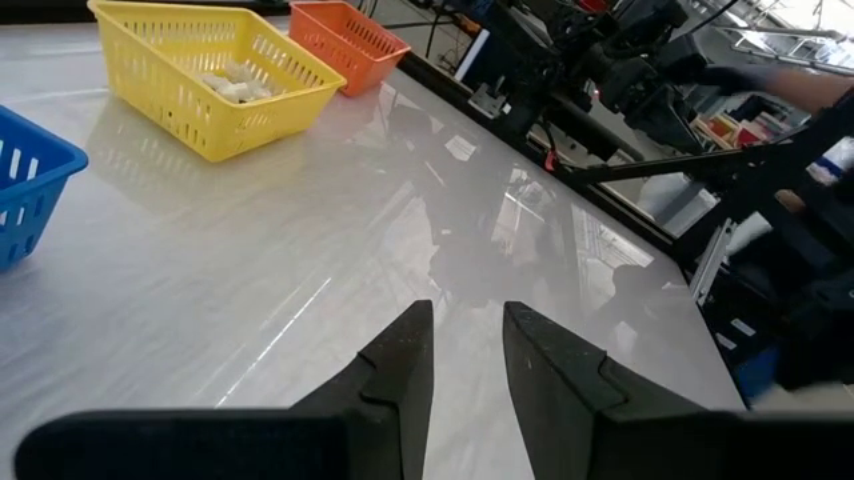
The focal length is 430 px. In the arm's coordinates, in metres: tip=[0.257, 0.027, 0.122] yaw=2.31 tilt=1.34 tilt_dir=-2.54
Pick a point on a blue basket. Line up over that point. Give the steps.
Blue basket: pixel (40, 159)
Going straight down, the gripper lands: below the image
Error right in the image: about -0.149 m
Error up in the image: about 0.083 m
Image right, in the arm's axes = (cos(yaw), sin(yaw)) = (cos(2.31), sin(2.31)) = (-0.674, 0.739)
Image up, in the arm's axes = (-sin(yaw), cos(yaw)) = (-0.739, -0.674)
Move = error right * image right + error up * image up = -0.149 * (-0.674, 0.739) + 0.083 * (-0.739, -0.674) = (0.039, -0.166) m
Target = tip + move = (0.257, 0.027) + (0.039, -0.166) = (0.296, -0.139) m
Distance to move = sqrt(0.039^2 + (-0.166)^2) = 0.171 m
Lined up to begin with (within 0.02 m)? 0.171 >= 0.02, so no
